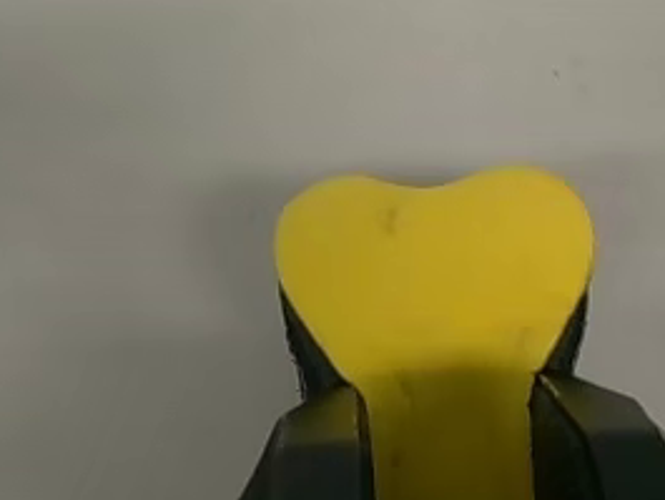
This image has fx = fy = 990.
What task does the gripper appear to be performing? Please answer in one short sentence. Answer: The gripper appears to be holding a yellow object with a two-lobed end over a plain grey surface.
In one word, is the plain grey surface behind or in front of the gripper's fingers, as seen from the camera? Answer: Behind
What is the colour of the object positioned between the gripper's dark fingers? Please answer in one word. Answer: Yellow
For this image, determine the depth of point x=239, y=1. Tell me briefly. Answer: Point x=239, y=1 appears at a camera distance of 14.7 cm.
I'd like the distance from the camera to point x=217, y=167. Tell me briefly. Answer: In camera coordinates, point x=217, y=167 has a depth of 13.9 cm.
